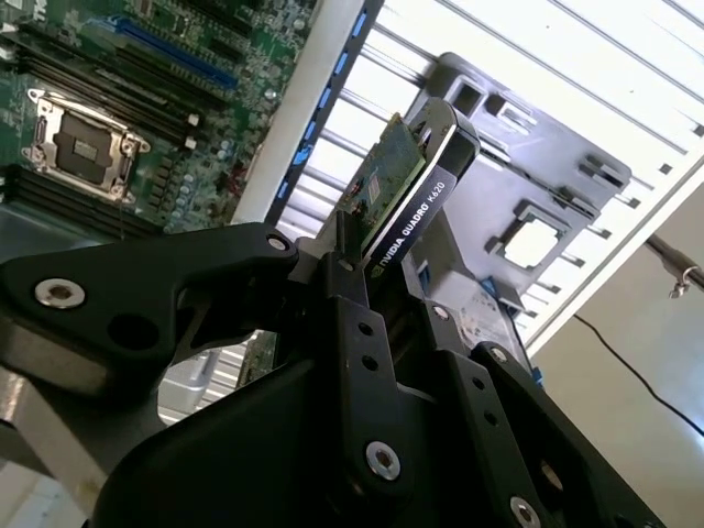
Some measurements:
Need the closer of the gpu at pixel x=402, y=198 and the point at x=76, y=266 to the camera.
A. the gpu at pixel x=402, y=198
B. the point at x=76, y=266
B.
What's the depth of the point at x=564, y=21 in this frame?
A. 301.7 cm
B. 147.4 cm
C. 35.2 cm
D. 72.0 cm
C.
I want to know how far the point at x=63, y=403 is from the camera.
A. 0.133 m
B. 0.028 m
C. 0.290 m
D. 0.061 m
D.
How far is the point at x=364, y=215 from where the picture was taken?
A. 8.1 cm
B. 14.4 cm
B.
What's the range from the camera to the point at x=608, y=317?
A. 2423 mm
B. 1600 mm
B.
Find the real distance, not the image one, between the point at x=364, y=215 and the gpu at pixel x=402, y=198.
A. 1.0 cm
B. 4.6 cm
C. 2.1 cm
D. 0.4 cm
C.
